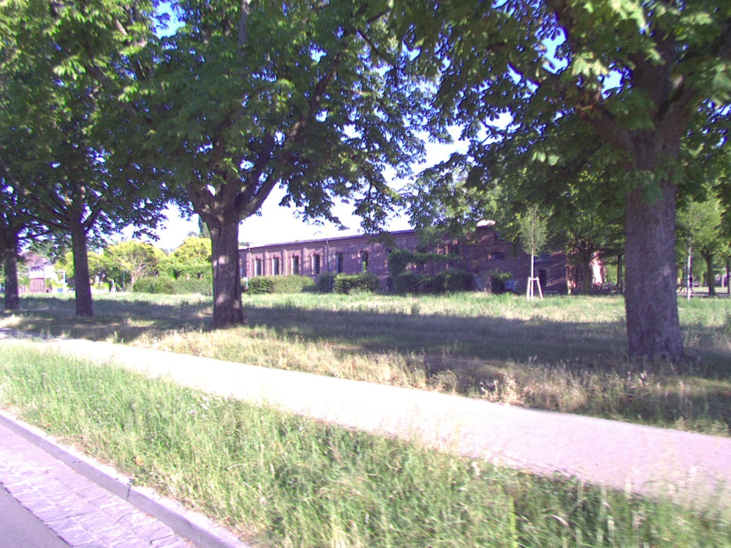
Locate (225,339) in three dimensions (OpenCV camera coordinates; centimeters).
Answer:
(-287, 132, 1057)

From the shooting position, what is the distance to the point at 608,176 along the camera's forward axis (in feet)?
33.1

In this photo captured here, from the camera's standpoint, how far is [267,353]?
29.7ft

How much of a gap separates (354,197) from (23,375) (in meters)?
10.6

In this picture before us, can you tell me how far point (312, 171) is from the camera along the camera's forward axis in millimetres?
12237

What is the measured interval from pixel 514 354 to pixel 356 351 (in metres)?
2.48

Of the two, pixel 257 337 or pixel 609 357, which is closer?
pixel 609 357

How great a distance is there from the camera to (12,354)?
9.40 meters

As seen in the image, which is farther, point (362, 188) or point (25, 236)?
point (25, 236)

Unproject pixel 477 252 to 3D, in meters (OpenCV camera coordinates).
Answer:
(11.24, -2.05, 51.23)

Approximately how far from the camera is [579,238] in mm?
32522

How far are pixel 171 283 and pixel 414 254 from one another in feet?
114

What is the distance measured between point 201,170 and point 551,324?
8880 millimetres

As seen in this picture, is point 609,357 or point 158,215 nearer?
point 609,357

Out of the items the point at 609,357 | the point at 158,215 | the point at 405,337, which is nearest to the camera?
the point at 609,357

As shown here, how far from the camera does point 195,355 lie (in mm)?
9480

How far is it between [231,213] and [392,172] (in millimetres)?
5088

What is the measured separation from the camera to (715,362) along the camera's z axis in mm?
5868

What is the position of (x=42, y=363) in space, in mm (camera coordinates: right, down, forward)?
(-5049, 1372, 8082)

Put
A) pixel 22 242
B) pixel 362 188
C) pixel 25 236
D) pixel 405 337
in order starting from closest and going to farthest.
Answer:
pixel 405 337 → pixel 362 188 → pixel 25 236 → pixel 22 242

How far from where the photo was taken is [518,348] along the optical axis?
756 cm

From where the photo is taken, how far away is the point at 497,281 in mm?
42257

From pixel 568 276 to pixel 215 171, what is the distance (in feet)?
132
